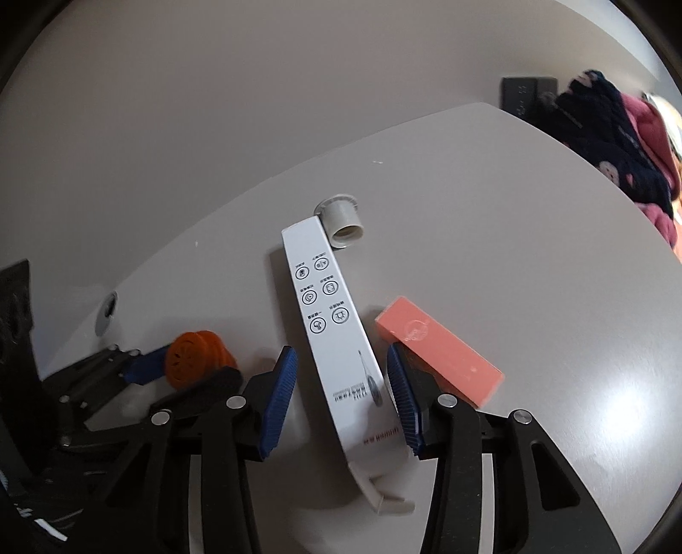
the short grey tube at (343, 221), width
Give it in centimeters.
2.6cm
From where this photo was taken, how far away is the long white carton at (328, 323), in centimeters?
12.0cm
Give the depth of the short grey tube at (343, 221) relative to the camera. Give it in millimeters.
159mm
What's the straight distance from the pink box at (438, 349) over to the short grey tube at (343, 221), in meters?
0.094m
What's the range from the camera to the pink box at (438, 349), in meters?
0.108m
